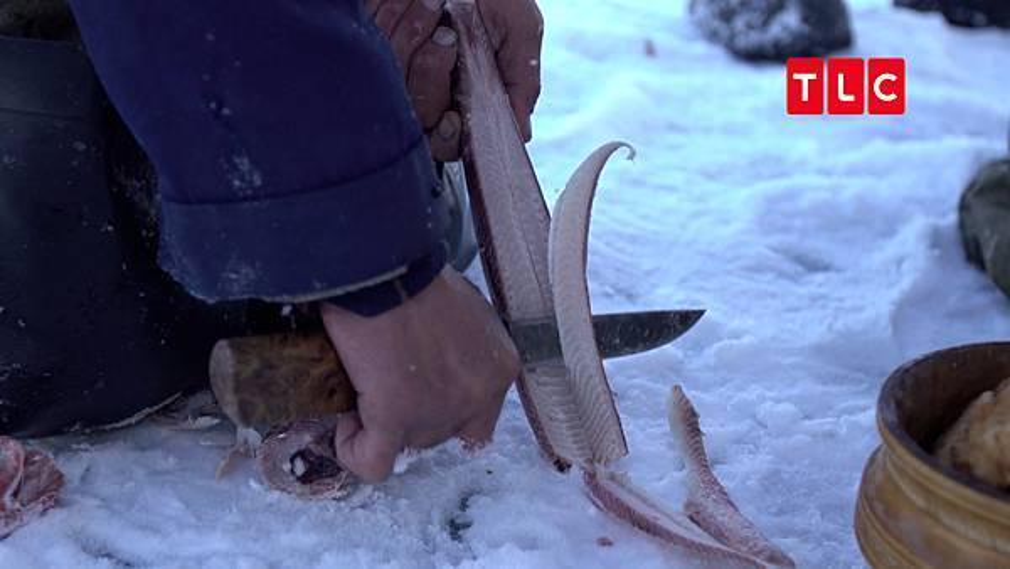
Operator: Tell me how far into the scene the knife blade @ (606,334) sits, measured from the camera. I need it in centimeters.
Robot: Around 102.1 cm.
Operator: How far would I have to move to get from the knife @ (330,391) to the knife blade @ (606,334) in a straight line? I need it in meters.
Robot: The distance is about 0.215 m.
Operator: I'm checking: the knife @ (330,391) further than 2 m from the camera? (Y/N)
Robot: N
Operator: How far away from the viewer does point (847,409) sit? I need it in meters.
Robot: Depth: 1.186 m.
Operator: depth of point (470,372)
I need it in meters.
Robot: Its depth is about 0.874 m.
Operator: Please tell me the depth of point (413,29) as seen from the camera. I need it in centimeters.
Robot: 104.9 cm.
